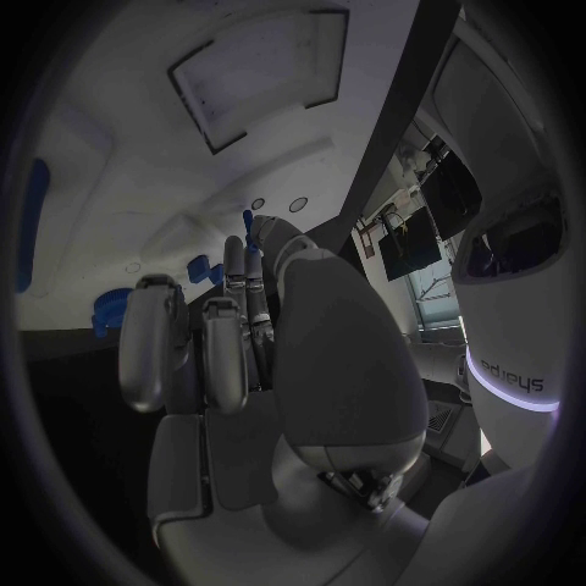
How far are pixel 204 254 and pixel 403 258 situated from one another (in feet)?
4.859

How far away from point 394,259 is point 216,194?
1.545m

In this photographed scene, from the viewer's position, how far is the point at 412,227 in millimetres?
1062

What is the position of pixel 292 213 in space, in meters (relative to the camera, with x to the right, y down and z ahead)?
(0.003, -0.072, 0.178)

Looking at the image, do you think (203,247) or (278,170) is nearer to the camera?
(278,170)

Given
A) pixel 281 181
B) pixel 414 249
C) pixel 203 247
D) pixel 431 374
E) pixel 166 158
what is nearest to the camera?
pixel 166 158

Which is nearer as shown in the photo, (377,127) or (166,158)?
(166,158)

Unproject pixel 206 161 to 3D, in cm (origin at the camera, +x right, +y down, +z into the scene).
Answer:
(-5.0, -6.4, 8.0)

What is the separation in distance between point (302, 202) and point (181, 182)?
12.1 centimetres

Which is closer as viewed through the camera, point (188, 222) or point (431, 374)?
point (188, 222)

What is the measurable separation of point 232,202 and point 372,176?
19.7cm

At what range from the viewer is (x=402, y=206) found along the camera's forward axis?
105.2 cm

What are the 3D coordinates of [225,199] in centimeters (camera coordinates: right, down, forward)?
(-4.8, -5.6, 11.1)

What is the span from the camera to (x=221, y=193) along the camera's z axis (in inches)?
4.22

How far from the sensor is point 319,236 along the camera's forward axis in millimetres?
322

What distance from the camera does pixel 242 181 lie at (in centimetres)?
10.6

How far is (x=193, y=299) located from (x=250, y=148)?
250 mm

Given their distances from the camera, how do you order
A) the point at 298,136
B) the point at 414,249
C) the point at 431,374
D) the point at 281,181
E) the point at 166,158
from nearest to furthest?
the point at 166,158 < the point at 298,136 < the point at 281,181 < the point at 431,374 < the point at 414,249

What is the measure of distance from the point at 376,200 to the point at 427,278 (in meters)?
2.460

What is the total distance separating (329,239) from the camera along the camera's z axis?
15.06 inches

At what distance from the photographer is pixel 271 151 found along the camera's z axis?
3.81 inches

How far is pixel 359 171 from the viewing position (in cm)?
17.1

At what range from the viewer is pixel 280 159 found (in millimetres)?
104
